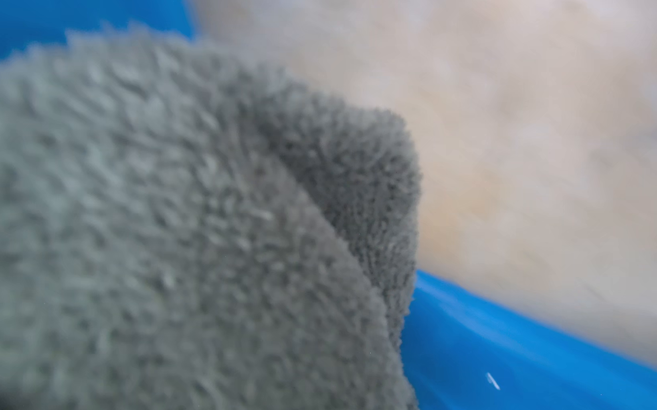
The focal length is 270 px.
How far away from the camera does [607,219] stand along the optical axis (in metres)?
0.073

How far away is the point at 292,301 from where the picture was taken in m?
0.067

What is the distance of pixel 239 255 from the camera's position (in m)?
0.064

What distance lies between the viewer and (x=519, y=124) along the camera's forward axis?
7.4cm

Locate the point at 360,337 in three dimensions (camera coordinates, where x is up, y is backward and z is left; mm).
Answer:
(-33, -70, -9)

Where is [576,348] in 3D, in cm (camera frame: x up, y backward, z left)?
(-4.2, -8.2, -7.7)

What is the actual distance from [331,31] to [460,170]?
5.4 cm

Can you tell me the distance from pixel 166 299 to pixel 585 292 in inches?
4.47

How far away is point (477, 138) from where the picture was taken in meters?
0.078

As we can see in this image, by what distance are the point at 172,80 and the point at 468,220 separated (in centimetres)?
8.7

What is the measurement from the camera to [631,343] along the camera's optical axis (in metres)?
0.078

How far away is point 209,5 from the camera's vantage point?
8.9cm

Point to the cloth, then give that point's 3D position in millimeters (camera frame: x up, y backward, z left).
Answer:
(154, 240), at (-7, -59, 39)

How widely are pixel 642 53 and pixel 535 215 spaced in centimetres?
4.0

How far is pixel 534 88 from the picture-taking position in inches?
2.81
